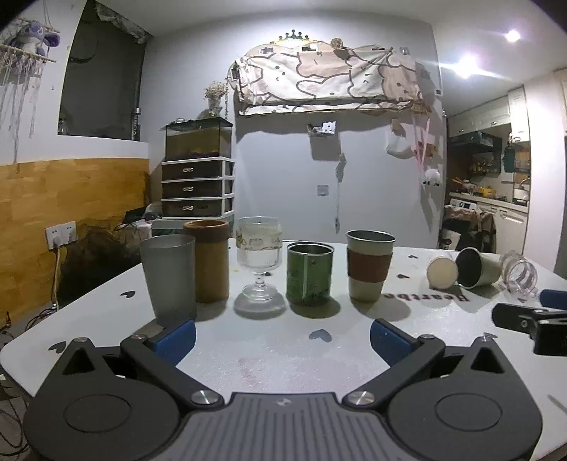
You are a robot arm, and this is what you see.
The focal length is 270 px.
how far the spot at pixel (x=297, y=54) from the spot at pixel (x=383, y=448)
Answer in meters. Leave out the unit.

1.5

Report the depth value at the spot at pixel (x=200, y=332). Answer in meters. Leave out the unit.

0.3

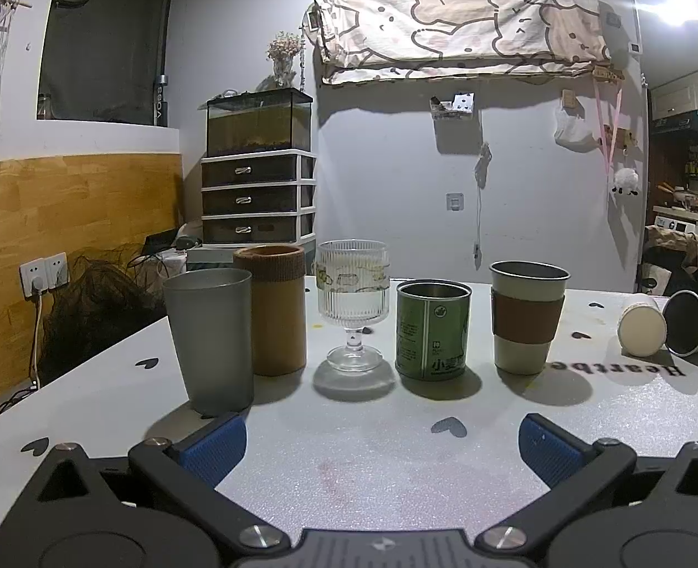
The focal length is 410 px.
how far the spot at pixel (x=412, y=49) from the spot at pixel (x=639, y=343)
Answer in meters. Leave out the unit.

1.1

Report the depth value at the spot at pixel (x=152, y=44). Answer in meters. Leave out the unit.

1.3

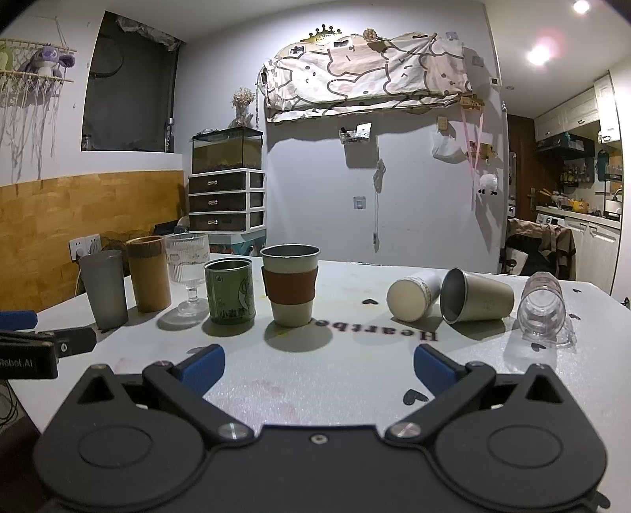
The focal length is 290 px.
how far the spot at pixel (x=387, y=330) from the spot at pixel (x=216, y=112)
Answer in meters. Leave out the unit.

1.5

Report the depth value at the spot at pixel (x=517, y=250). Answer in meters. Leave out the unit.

1.1

